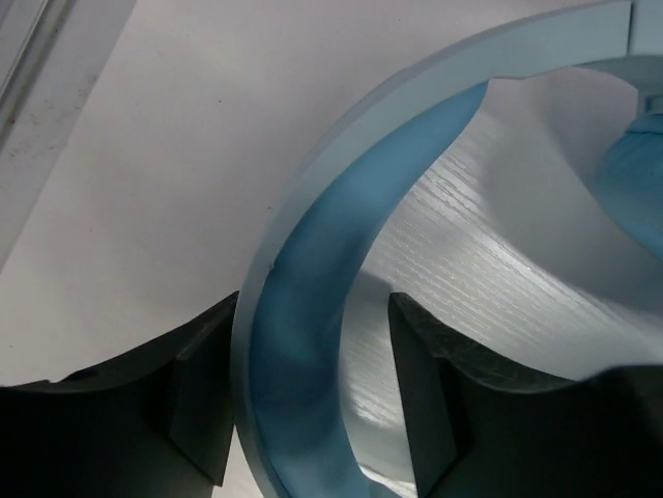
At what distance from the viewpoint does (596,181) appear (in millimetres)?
143

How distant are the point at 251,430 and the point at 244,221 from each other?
0.070m

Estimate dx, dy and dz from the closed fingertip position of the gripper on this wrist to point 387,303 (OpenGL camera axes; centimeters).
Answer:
(2.6, -0.2, -0.4)

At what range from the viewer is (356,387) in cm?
16.0

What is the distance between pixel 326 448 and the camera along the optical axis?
14.0 cm

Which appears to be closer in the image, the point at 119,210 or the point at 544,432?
the point at 544,432

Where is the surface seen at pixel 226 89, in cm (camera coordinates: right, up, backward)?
(-3.7, 5.7, -13.8)

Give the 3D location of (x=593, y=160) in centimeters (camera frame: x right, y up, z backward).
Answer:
(9.4, 3.4, -14.6)

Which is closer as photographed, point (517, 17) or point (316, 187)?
point (316, 187)

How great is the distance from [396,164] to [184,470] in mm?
84

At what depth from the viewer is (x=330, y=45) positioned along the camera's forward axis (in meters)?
0.136

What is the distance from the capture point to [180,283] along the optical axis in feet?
0.494

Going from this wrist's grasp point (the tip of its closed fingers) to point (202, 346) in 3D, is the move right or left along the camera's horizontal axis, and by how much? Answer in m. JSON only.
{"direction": "left", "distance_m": 0.026}

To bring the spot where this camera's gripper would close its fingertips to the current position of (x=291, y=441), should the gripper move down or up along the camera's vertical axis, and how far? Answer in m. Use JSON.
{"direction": "down", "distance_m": 0.043}

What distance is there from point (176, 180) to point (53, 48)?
0.201ft

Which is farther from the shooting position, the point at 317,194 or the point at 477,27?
the point at 477,27

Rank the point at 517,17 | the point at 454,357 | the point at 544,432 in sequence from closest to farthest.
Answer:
the point at 544,432 < the point at 454,357 < the point at 517,17

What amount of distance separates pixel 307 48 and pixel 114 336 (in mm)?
127

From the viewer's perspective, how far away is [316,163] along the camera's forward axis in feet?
0.301

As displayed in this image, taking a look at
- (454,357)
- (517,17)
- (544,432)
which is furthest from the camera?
(517,17)

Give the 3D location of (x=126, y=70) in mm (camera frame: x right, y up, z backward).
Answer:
(-71, 63, -137)

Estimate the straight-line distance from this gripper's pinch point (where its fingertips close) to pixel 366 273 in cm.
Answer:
2.0

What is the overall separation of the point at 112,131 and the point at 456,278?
13.4 centimetres

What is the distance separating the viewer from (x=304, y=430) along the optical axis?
0.430 ft

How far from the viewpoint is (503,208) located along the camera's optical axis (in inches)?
5.83

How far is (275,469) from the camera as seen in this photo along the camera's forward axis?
4.97 inches

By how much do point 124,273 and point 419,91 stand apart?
0.403 feet
